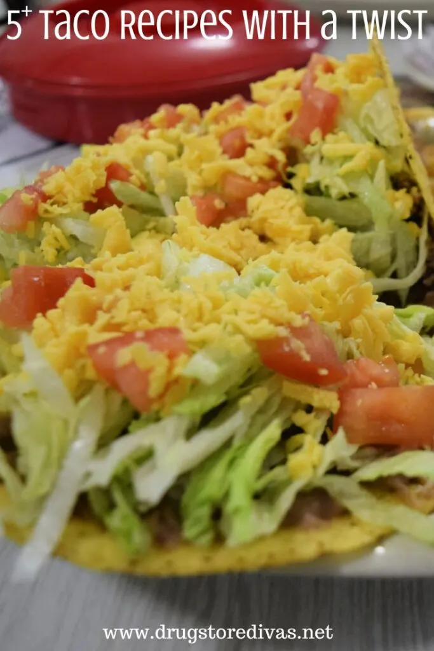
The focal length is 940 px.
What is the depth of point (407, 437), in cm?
21.9
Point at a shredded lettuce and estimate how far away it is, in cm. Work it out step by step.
Pixel: (63, 487)
Edges: (21, 581), (103, 390)
Apparent size = sqrt((103 - 21)**2 + (581 - 390)**2) = 208 px
Real size ~ 4.4 cm
Distance = focal length * real size / apparent size = 940 * 4.4 / 208 = 19.9 cm
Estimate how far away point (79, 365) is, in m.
0.21
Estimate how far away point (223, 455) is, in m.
0.21
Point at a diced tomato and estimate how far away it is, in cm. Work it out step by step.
Pixel: (131, 370)
Edges: (105, 379), (182, 332)
Apparent size = sqrt((182 - 105)**2 + (379 - 332)**2) = 90 px
Real size ~ 2.0 cm
Distance = focal length * real size / apparent size = 940 * 2.0 / 90 = 20.9 cm
